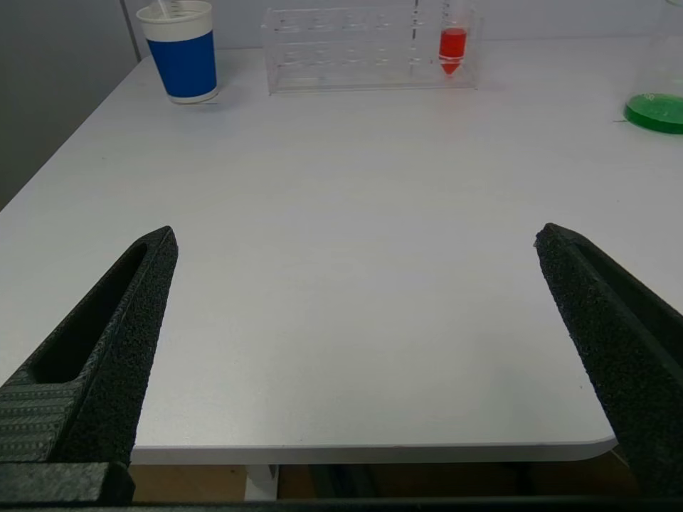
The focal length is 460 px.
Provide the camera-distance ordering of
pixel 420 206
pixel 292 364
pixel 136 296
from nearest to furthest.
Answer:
pixel 136 296
pixel 292 364
pixel 420 206

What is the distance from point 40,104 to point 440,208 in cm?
81.0

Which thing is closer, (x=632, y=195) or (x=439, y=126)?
(x=632, y=195)

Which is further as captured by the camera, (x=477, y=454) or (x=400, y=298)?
(x=400, y=298)

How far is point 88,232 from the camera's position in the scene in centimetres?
34.5

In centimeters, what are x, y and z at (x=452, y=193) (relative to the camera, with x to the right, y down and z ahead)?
(8.8, -5.0, 36.9)

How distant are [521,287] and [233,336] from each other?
0.18 m

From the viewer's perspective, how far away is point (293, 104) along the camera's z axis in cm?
51.2

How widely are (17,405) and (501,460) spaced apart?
8.33 inches

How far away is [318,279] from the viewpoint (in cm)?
30.1

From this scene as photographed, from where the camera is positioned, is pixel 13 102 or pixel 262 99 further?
pixel 13 102

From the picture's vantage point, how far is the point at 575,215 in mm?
343

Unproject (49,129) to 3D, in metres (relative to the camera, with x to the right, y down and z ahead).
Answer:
(-0.556, -0.242, 0.847)

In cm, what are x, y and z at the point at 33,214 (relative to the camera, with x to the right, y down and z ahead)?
(-25.3, -3.4, 36.5)

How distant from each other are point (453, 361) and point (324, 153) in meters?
0.24

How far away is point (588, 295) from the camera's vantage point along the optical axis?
102mm

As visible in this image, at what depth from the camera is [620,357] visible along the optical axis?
9.0 centimetres

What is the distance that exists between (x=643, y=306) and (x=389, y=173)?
12.29 inches

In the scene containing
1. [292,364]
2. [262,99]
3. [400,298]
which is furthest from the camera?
[262,99]

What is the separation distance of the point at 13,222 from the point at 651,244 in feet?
1.56

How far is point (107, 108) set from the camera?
0.52m

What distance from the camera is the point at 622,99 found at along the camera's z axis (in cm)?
49.8

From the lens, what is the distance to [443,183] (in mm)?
382
